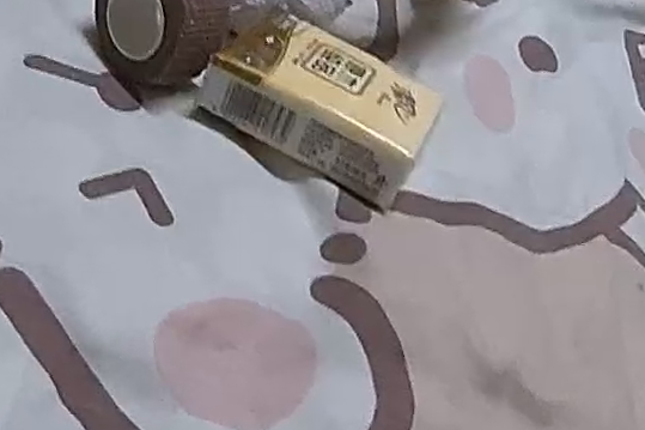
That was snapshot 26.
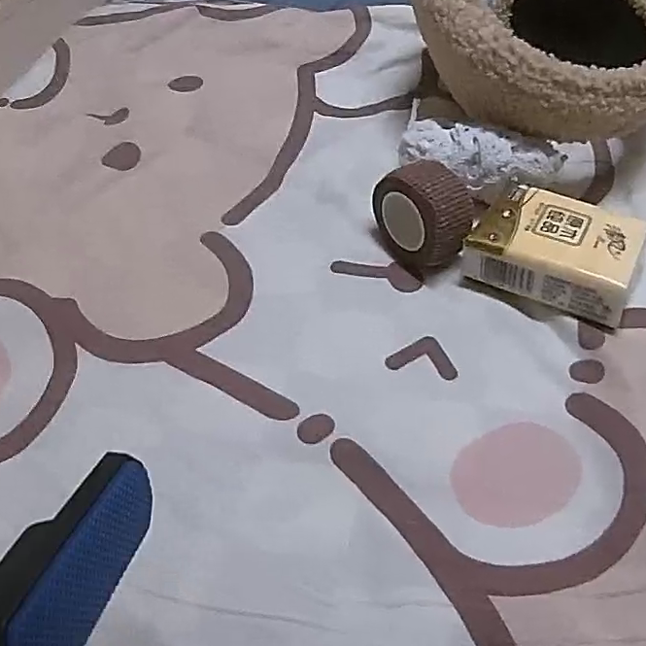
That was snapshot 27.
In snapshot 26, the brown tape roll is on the left.
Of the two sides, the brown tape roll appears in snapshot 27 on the right.
